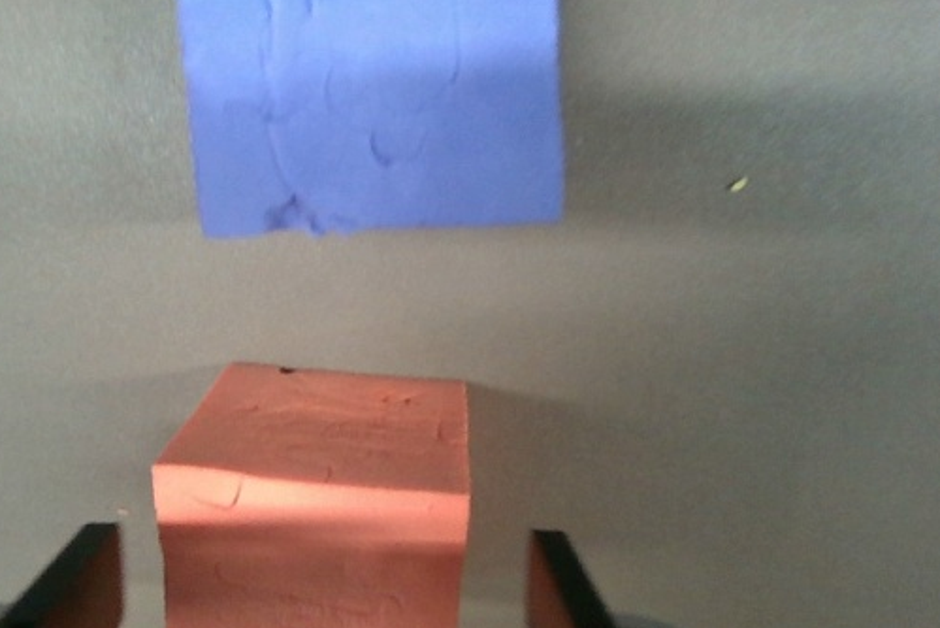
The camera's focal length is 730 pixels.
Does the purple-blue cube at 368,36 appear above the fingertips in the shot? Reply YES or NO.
YES
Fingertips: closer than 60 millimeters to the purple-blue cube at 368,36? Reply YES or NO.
NO
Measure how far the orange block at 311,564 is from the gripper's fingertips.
~30 millimeters
